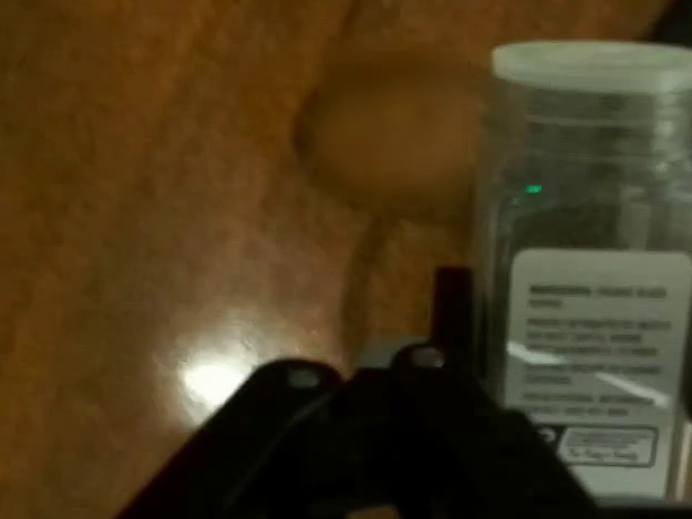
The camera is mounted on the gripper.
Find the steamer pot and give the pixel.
I don't see a steamer pot.

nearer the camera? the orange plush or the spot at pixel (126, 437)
I can't find the orange plush in this picture.

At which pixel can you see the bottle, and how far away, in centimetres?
(605, 241), 13.0 centimeters

